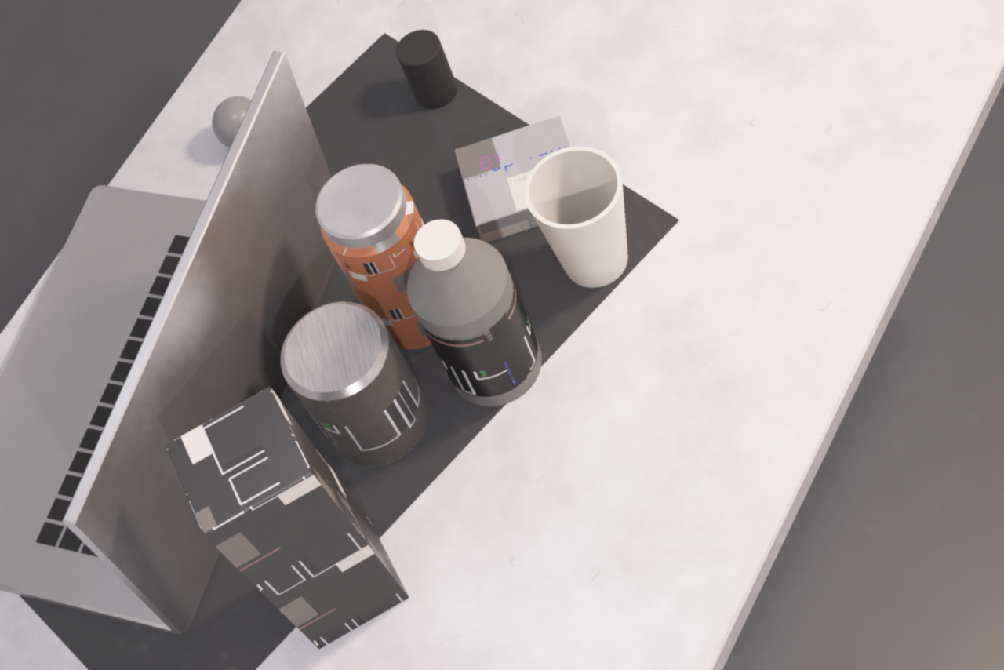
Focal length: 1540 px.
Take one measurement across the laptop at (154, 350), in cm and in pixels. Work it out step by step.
Physical span ≈ 41.2 cm
Opposite edges: (54, 603), (274, 51)
Apparent span = √((274 − 54)² + (603 − 51)²) = 594 px
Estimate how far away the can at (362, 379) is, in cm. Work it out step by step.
Physical span ≈ 7.2 cm
Opposite edges: (310, 414), (401, 354)
Apparent span = √((401 − 310)² + (414 − 354)²) = 109 px
Depth = focal length × physical span ÷ apparent span = 1540 × 7.2 ÷ 109 = 101.7 cm
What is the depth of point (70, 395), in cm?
115.9
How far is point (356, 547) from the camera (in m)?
0.945
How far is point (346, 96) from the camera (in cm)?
126.0
